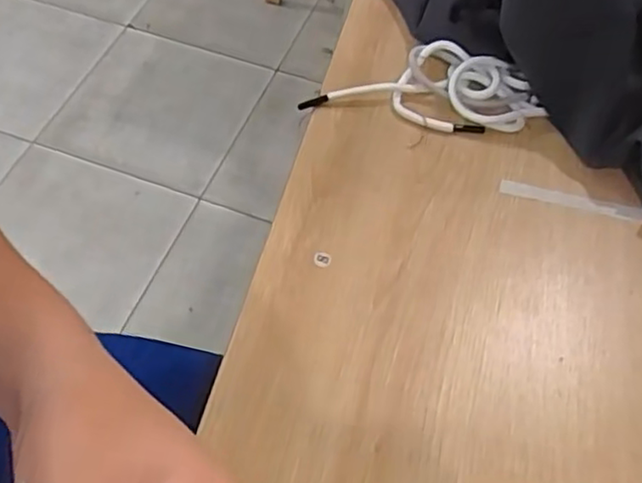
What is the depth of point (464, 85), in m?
0.47
